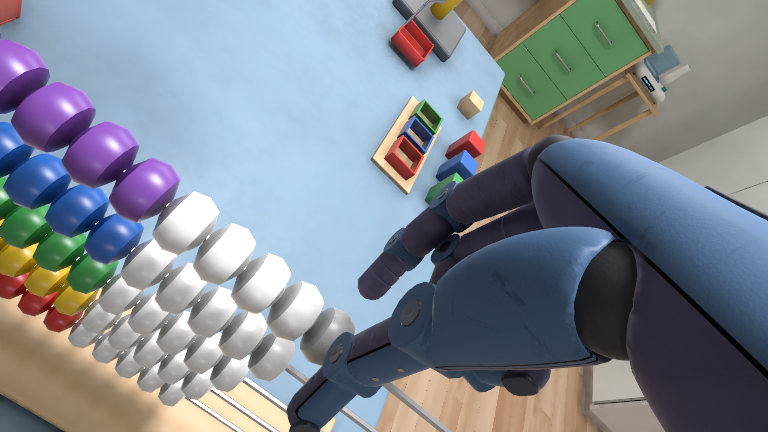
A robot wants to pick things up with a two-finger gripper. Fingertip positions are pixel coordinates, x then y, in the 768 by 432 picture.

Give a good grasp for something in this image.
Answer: [[391, 121], [428, 159]]

